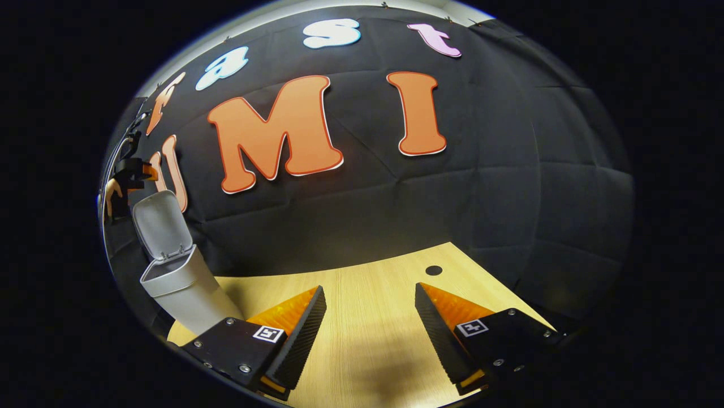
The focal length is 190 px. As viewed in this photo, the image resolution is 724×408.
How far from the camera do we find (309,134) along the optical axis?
474mm

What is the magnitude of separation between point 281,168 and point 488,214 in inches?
33.32

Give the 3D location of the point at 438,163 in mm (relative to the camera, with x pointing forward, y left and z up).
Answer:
(583, -265, 180)

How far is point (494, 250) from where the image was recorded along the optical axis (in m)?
0.733

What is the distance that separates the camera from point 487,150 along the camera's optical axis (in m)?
0.574

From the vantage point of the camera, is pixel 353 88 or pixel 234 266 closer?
pixel 353 88

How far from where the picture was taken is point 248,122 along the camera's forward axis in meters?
0.415

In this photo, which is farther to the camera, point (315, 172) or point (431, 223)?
point (431, 223)

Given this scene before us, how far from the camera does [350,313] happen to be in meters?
0.434

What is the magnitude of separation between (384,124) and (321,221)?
40.8 cm

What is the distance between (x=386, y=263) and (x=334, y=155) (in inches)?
19.16

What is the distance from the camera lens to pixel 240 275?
0.598 m

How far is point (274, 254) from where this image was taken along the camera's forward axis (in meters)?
0.603

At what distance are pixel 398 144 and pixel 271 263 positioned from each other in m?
0.672

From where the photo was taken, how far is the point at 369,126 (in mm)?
499

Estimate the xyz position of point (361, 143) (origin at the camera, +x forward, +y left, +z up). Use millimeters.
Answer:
(516, 6, 224)

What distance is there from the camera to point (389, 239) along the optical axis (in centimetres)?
66.5

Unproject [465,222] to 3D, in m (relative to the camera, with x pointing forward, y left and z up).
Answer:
(0.704, -0.446, -0.068)

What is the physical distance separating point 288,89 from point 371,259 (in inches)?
28.97

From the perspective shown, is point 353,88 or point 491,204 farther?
point 491,204

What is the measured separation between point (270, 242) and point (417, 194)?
0.556 m
